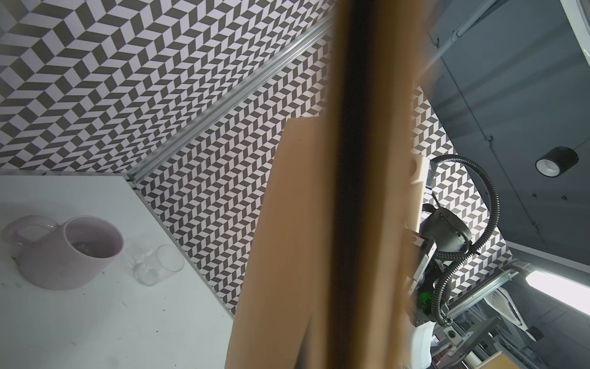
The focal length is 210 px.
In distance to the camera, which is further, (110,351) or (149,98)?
(149,98)

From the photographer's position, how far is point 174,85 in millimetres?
482

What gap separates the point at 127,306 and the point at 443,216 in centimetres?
62.4

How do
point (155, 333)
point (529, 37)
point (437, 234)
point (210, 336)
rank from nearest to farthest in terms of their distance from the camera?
point (437, 234), point (155, 333), point (210, 336), point (529, 37)

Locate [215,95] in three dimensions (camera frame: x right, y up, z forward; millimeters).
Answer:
(-285, 283, 604)

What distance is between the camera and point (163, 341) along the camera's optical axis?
461 mm

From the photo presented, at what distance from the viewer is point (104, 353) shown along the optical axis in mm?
368

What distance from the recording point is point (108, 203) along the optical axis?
1.714ft

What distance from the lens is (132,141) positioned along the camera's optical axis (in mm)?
545

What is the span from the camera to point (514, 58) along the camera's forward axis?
1.881 meters

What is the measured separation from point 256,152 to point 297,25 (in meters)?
0.362

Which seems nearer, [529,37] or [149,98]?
[149,98]

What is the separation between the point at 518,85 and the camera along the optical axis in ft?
6.419

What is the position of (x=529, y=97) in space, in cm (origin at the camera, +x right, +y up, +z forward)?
(202.1, 89.4, 192.3)

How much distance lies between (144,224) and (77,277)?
0.761 feet

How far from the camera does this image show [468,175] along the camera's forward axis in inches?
27.72

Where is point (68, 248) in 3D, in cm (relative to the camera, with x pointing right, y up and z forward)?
(-40.1, -7.6, 33.7)

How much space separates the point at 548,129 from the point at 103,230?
3090mm

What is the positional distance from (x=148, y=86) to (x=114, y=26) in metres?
0.130

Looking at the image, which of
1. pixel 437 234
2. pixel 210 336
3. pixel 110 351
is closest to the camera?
pixel 437 234

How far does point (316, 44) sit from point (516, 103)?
2.473 metres

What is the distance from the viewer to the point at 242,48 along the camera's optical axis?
1.709 ft

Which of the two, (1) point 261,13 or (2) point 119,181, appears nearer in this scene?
(1) point 261,13
